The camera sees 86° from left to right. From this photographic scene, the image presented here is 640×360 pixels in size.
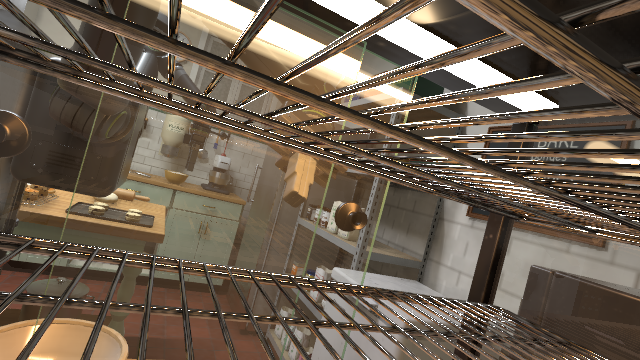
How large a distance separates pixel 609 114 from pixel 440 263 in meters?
1.904

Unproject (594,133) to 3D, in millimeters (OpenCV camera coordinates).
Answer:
(74, -13, 92)

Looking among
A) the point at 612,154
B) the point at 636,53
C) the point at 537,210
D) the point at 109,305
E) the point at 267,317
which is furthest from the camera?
the point at 537,210

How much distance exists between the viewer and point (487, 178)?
206 mm

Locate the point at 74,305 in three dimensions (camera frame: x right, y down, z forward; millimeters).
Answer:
(-117, 60, 164)

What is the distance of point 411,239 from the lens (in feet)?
6.800

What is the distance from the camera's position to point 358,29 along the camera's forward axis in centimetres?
6.9

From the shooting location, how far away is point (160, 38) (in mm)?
98

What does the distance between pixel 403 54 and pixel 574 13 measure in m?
0.309

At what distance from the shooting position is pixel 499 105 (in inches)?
15.82

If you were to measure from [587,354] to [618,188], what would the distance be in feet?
0.799

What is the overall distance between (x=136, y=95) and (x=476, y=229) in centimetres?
172.7

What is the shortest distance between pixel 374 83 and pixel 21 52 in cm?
23.2

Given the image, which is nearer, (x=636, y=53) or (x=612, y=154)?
(x=612, y=154)

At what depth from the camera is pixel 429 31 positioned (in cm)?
28.3

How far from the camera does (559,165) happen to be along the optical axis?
134mm

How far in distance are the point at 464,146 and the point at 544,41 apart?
1998 millimetres

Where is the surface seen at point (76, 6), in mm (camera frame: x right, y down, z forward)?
(-63, -45, 90)

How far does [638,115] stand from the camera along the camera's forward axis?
0.060 metres

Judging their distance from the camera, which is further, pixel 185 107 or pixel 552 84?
pixel 185 107

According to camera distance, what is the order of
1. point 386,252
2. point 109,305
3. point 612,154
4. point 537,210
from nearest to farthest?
point 612,154 < point 109,305 < point 537,210 < point 386,252

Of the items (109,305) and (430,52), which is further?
(430,52)

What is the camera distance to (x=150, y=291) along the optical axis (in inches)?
7.42
